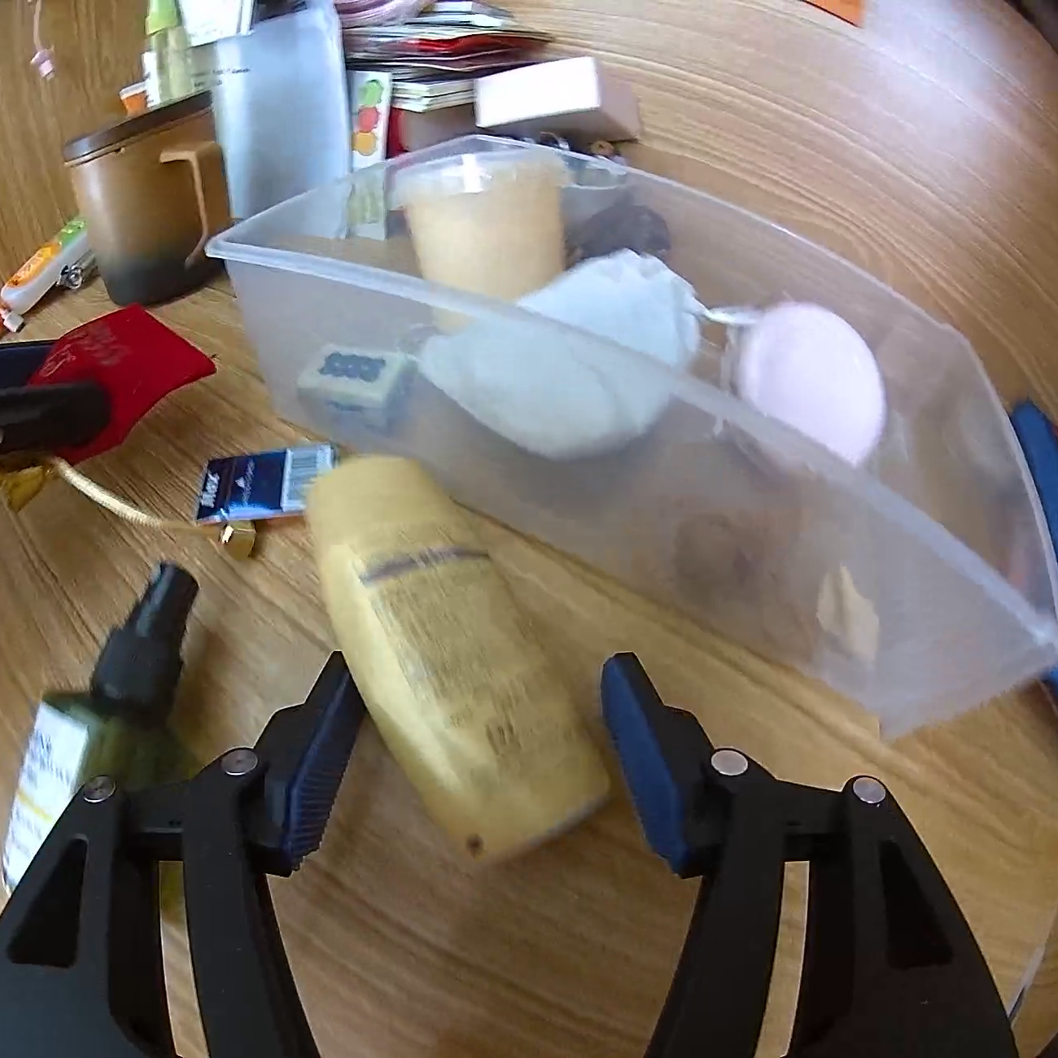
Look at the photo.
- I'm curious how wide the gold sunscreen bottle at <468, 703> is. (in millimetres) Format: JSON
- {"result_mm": 39}
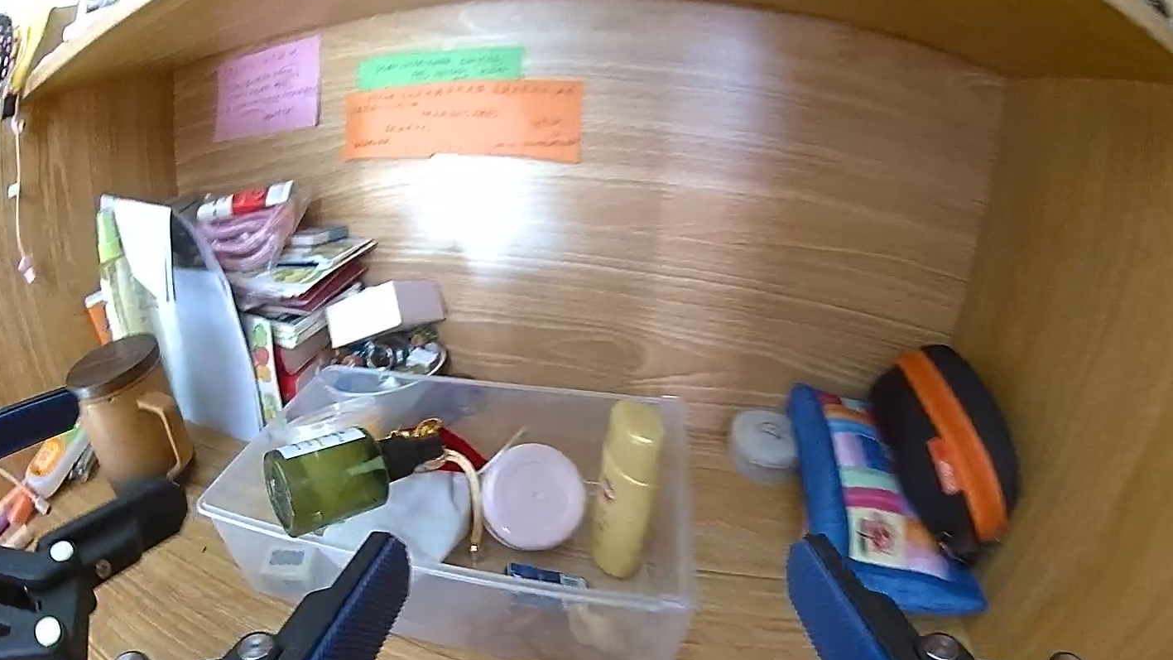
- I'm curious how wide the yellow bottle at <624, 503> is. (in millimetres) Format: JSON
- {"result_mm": 30}
